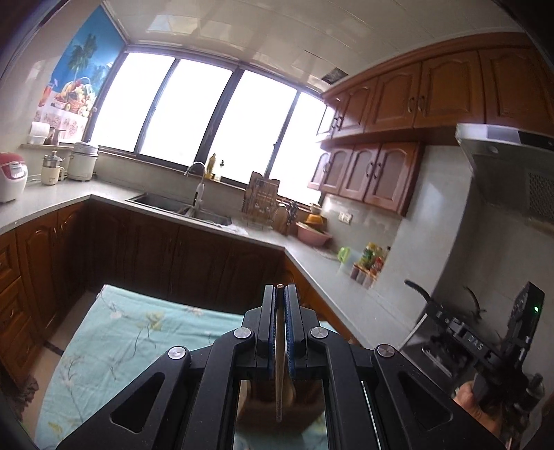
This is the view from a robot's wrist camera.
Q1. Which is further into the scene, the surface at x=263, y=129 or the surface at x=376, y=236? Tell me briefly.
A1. The surface at x=263, y=129, I'd say.

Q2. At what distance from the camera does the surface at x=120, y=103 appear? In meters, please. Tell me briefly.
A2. Somewhere near 1.3 metres.

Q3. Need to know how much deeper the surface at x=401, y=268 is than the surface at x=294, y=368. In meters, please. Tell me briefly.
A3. Just about 0.9 metres.

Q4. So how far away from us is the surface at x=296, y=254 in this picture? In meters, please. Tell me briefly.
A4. About 1.3 metres from the camera.

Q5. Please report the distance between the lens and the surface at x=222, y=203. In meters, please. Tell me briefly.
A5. Depth: 1.8 metres.

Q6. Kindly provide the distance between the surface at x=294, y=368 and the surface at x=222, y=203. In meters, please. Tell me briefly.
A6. About 1.8 metres apart.

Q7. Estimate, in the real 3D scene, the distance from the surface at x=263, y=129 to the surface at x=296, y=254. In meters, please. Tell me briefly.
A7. It comes to 1.3 metres.

